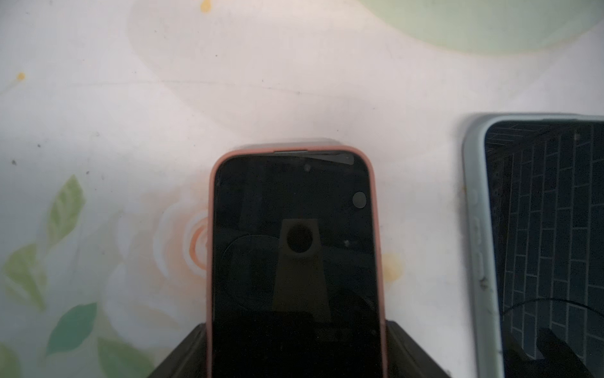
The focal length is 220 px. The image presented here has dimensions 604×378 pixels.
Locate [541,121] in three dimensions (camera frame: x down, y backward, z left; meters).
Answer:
(-0.029, -0.106, -0.111)

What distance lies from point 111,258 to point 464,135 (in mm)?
180

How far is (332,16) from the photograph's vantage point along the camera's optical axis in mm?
125

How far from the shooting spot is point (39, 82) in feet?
0.375

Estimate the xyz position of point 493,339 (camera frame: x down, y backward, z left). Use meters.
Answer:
(0.056, -0.085, -0.077)

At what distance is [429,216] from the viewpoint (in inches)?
4.05

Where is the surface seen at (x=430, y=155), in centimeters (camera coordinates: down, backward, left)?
(-1.5, -10.9, -6.3)

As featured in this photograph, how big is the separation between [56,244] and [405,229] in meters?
0.166

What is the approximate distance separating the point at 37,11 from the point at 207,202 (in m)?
0.144

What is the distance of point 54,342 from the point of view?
0.294 ft

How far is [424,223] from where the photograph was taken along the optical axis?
0.335ft

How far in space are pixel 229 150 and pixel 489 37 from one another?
0.148m

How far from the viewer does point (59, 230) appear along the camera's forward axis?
0.326 ft

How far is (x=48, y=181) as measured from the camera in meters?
0.104

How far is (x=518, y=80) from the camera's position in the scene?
0.388 feet

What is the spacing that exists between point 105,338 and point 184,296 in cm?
3.9

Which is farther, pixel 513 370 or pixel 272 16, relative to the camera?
pixel 272 16

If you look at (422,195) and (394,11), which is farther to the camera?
(394,11)

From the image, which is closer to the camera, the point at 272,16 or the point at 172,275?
the point at 172,275

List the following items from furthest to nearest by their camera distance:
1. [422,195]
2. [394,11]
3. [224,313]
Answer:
[394,11] > [422,195] > [224,313]

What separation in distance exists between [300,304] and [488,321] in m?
0.079

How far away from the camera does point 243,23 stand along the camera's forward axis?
12.3 cm

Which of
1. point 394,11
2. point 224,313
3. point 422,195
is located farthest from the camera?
point 394,11
